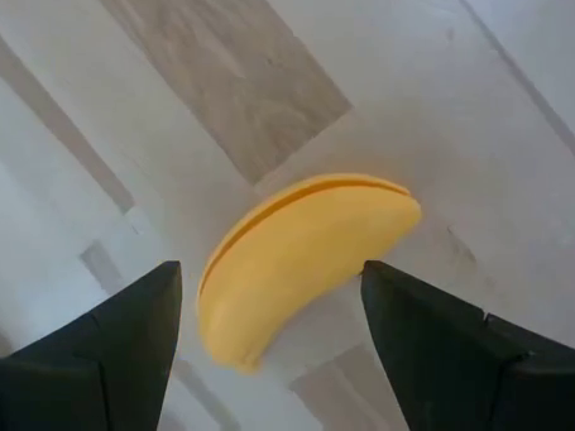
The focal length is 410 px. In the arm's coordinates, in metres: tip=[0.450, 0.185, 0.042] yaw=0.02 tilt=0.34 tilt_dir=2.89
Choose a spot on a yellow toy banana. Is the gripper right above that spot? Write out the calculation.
Yellow toy banana: at (298, 247)
Going straight down, the gripper lands at: (286, 254)
Offset right in the picture ≈ 0.003 m
Offset up in the picture ≈ 0.003 m
Picture right, in the arm's axes = (cos(yaw), sin(yaw)) = (cos(0.02), sin(0.02)) = (1.000, 0.020)
Picture up, in the arm's axes = (-sin(yaw), cos(yaw)) = (-0.020, 1.000)
Move = offset right × picture right + offset up × picture up = 0.003 × (1.000, 0.020) + 0.003 × (-0.020, 1.000) = (0.003, 0.003) m
New position = tip + move = (0.450, 0.185) + (0.003, 0.003) = (0.453, 0.188) m
Distance to move = √(0.003² + 0.003²) = 0.004 m
Lined up (within 0.02 m)? 0.004 < 0.02, so yes
